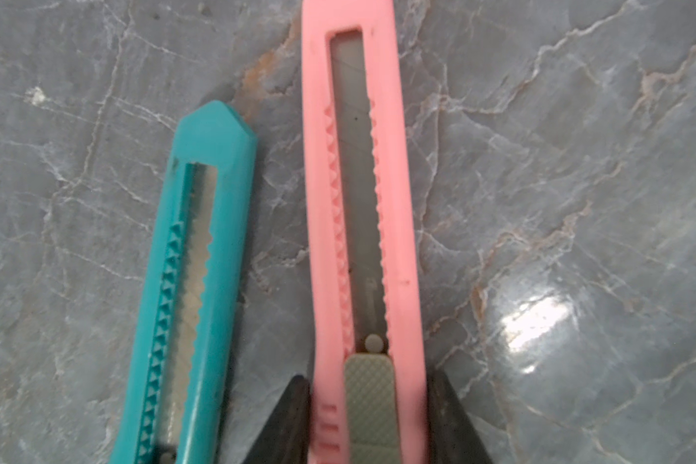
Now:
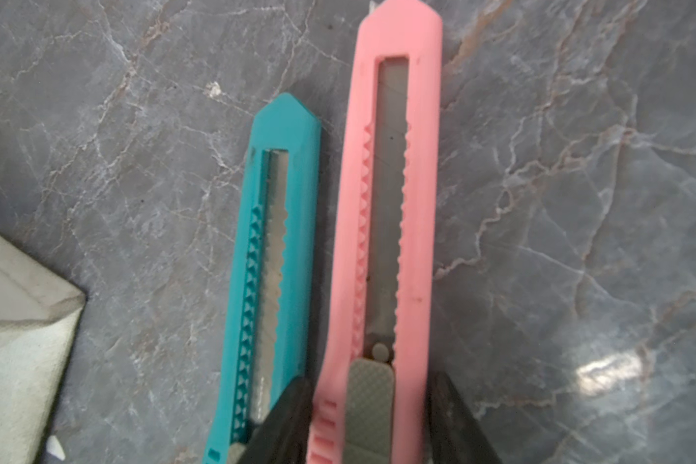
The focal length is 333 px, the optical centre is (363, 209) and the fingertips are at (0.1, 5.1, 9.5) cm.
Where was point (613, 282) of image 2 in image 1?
[447, 236]
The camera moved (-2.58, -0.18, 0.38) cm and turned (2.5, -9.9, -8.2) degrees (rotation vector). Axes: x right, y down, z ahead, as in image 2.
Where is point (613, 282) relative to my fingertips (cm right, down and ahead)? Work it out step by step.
In image 1: (447, 236)
Lens distortion: small
Without the rotation = (447, 236) rotated by (-2.5, 9.9, 8.2) degrees = (506, 270)
Parallax in x = 506 - 613 = -107 px
Pixels from centre = 506 - 363 = 143 px
Depth = (focal length · move right - pixels from centre · move ahead) / parallax = (333 · (-2.58) - 143 · 0.38) / (-107) = (-859.14 - 54.34) / (-107) = -913.48 / (-107) = 8.5 cm
Right of the camera = (x - centre x) · depth / focal length = (613 - 363) · 8.5 / 333 = 6.4 cm
Down from the camera = (y - centre y) · depth / focal length = (282 - 209) · 8.5 / 333 = 1.9 cm
Offset = (right, down, depth) - fingertips = (6.4, 1.9, 8.5) - (0.1, 5.1, 9.5) = (6.3, -3.2, -1.0) cm
Between the fingers? no
